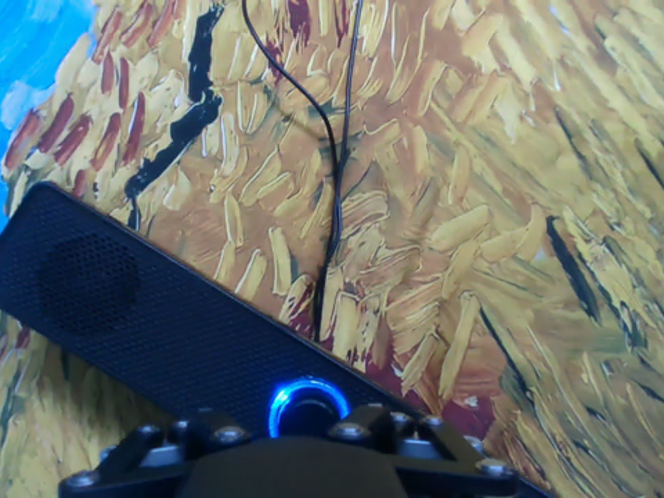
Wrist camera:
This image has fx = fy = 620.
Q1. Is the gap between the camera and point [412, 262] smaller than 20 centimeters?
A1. No.

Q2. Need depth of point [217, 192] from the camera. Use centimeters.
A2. Point [217, 192] sits about 31.4 centimeters away.

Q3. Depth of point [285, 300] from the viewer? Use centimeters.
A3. 31.7 centimeters from the camera.

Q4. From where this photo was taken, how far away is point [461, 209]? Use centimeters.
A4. Approximately 33.2 centimeters.

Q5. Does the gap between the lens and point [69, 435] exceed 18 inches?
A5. No.

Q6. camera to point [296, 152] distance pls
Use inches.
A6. Its depth is about 12.6 inches.

